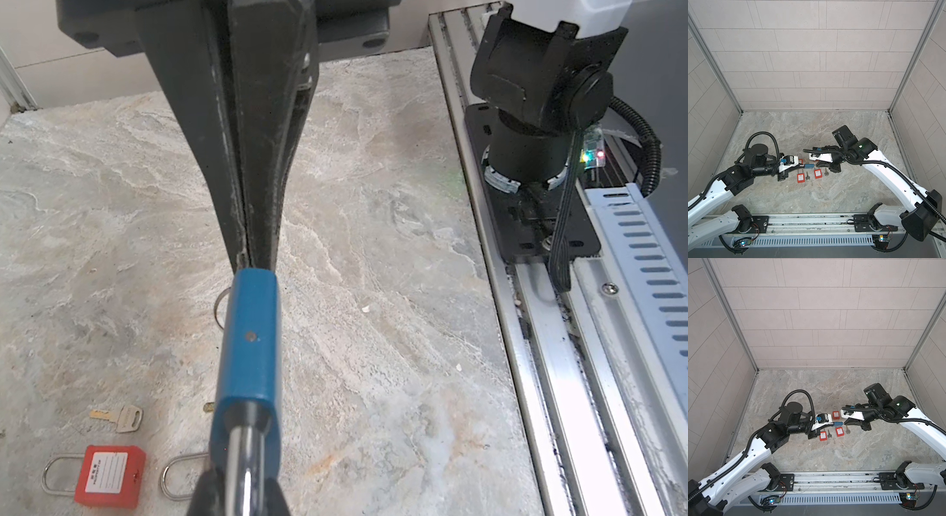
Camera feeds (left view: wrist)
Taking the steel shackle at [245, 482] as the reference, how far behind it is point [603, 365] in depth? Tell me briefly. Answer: My estimate is 29.6 cm.
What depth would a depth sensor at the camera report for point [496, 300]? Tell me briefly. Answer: It's roughly 41.5 cm from the lens.
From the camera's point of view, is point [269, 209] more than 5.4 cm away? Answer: yes
